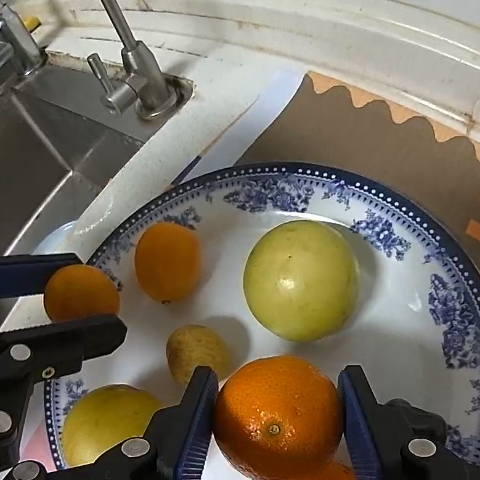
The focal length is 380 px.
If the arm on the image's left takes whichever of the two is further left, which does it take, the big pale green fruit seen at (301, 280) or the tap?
the tap

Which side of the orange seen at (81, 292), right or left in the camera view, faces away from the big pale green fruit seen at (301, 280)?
left

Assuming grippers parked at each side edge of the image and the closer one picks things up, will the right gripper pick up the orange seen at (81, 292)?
no

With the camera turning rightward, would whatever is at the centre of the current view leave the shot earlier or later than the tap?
later

